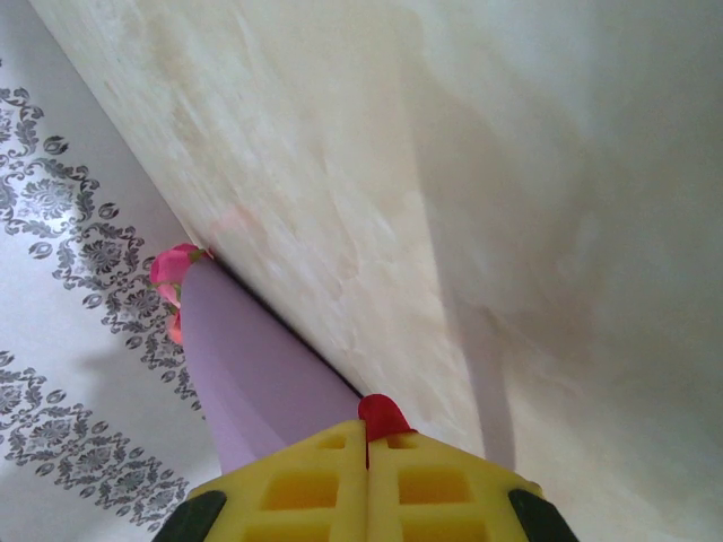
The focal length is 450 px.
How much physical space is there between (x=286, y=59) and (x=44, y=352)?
1.294 feet

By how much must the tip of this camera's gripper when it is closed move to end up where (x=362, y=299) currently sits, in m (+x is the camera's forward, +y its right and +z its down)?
(0.050, -0.001, -0.028)

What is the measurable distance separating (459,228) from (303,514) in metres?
0.05

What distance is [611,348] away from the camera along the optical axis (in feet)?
0.22

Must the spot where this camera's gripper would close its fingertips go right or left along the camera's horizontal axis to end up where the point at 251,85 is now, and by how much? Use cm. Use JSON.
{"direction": "left", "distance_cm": 2.7}

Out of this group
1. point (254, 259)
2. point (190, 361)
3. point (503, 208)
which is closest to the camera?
point (503, 208)

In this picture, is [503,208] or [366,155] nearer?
[503,208]

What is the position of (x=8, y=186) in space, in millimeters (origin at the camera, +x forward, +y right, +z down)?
(307, -247, -62)

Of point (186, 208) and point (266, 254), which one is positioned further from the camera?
point (186, 208)

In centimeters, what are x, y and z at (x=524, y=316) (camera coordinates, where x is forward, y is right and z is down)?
(7.9, 2.9, 0.7)

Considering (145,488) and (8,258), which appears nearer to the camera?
(8,258)

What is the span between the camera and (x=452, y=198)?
7.4 cm

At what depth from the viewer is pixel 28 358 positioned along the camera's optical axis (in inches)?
14.33

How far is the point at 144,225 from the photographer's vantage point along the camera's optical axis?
376mm

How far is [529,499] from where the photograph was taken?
6.1cm

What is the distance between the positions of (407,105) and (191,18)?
7.3cm

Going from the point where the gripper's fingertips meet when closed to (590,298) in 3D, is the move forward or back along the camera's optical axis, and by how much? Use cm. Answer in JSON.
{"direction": "back", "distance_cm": 3.0}

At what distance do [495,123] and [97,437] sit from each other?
1.655ft

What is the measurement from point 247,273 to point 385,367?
0.15 meters

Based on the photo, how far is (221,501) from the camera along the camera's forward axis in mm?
61

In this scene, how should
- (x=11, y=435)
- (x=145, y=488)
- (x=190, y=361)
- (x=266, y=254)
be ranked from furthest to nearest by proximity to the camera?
(x=145, y=488) > (x=11, y=435) > (x=190, y=361) > (x=266, y=254)

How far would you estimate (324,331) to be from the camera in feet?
0.71

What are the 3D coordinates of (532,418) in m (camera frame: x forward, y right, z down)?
(0.102, 0.040, 0.033)

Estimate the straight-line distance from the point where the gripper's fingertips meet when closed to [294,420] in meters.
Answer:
0.15

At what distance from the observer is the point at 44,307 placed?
1.165ft

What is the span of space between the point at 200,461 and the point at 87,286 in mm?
279

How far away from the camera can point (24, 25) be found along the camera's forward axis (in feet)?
0.91
